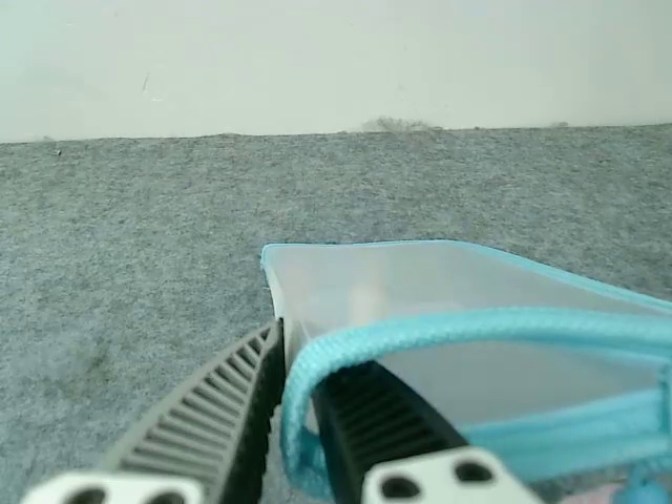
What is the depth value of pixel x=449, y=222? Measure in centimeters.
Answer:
Depth: 34.8 centimeters.
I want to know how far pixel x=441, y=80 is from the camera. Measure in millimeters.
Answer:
I'd estimate 430 millimeters.
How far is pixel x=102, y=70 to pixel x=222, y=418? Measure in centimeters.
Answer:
Approximately 42.7 centimeters.
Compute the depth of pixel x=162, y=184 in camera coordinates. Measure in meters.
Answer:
It's roughly 0.399 meters from the lens.
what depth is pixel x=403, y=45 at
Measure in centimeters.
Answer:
It's 41.3 centimeters away.
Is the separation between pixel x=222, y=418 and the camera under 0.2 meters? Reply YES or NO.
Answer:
YES.
